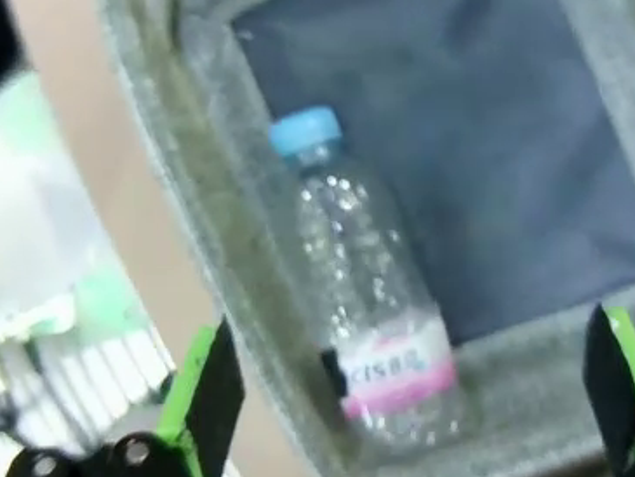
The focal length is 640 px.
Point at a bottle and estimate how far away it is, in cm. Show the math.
Pixel: (376, 314)
Endpoints: (305, 109), (420, 445)
Size in the image = √((420 − 305)² + (445 − 109)²) = 355 px
Real size ≈ 16.8 cm
Distance from the camera = focal length × real size / size in the image = 640 × 16.8 / 355 = 30.3 cm
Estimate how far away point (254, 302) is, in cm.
28.9
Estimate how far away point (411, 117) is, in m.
0.317
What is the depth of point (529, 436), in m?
0.269
